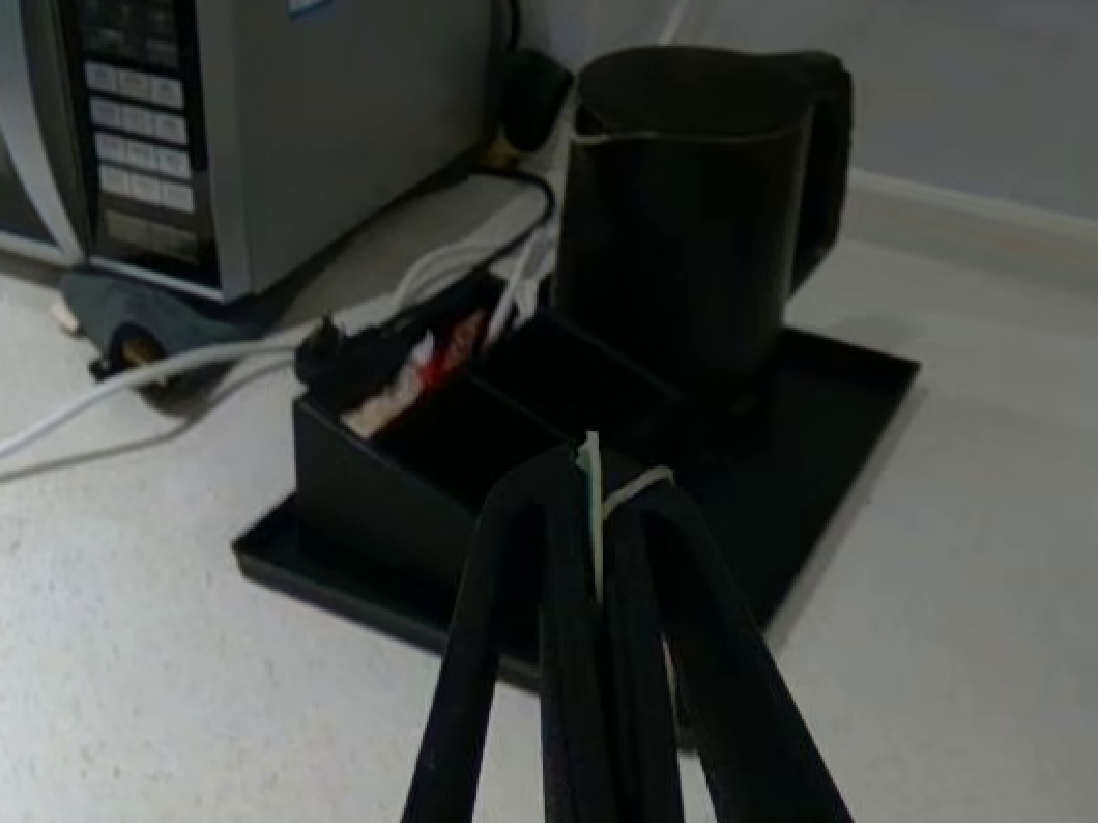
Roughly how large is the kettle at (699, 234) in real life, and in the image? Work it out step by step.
True span ~ 17.3 cm
Opposite edges: (682, 393), (720, 51)
Span in the image = sqrt((720 - 682)**2 + (393 - 51)**2) = 344 px
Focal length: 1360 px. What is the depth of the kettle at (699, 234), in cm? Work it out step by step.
Depth = focal length * true span / span in the image = 1360 * 17.3 / 344 = 68.4 cm
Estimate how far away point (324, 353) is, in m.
0.669
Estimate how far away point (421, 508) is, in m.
0.585
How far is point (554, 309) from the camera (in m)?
0.685
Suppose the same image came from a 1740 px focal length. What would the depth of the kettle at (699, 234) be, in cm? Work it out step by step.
Depth = focal length * true span / span in the image = 1740 * 17.3 / 344 = 87.5 cm
